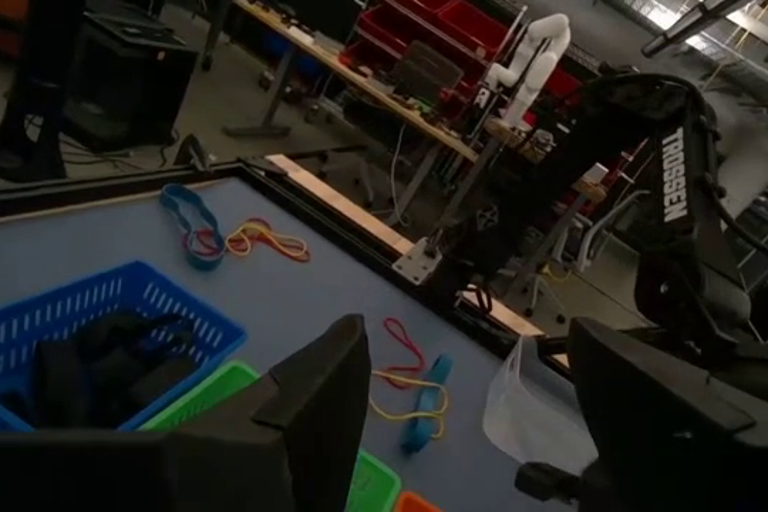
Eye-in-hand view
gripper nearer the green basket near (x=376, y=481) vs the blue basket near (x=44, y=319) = The green basket.
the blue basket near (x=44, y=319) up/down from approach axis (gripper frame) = Down 87 mm.
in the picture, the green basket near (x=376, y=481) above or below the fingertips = Below.
